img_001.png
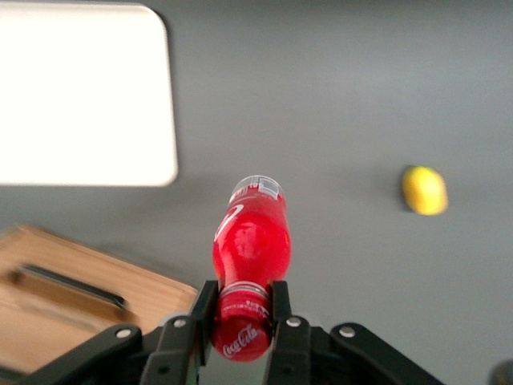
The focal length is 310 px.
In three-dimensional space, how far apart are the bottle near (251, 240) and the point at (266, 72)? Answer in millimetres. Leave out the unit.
363

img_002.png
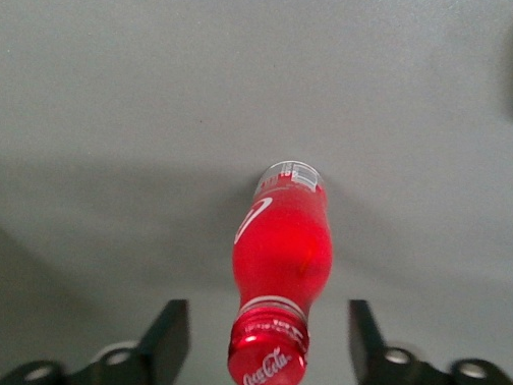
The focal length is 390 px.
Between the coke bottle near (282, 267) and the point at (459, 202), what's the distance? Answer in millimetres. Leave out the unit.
196

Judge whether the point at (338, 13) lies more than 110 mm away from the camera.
Yes

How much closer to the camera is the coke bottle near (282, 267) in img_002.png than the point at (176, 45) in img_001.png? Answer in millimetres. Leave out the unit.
293

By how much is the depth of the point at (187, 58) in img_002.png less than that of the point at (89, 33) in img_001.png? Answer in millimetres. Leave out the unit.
163

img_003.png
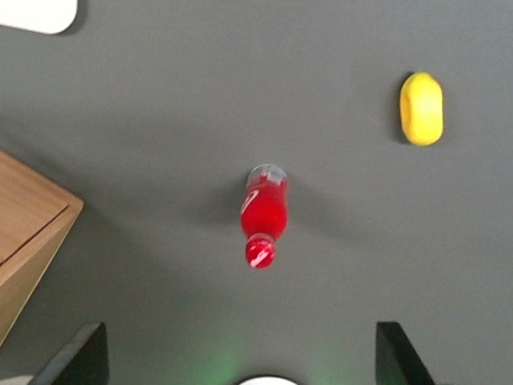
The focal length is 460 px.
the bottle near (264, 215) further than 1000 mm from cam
No

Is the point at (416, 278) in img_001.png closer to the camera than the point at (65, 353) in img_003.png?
No

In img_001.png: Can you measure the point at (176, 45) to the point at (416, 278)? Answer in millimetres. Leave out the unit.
601

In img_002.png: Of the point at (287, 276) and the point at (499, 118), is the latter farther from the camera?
Yes

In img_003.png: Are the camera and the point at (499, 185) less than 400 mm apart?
No

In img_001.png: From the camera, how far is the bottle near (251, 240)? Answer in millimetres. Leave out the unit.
173

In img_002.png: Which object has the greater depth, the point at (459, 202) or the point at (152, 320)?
point at (152, 320)

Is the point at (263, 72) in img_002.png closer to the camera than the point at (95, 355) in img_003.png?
No

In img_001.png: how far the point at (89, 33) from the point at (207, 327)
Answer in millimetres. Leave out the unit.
483

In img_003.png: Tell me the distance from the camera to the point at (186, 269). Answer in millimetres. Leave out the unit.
659

